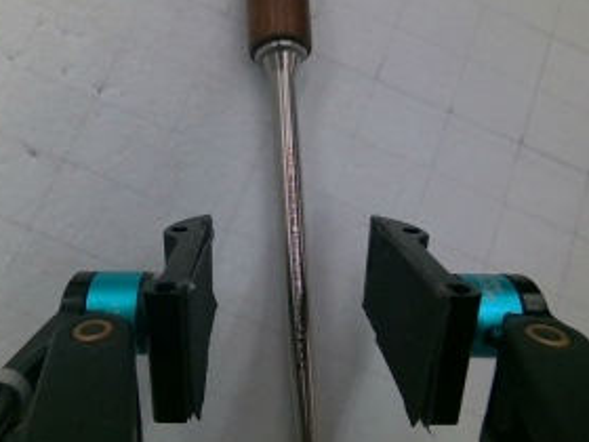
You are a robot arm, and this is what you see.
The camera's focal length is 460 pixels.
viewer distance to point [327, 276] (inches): 5
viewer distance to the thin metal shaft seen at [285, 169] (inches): 5
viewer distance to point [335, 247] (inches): 5
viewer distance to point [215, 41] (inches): 5
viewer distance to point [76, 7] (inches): 5
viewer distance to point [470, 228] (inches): 5
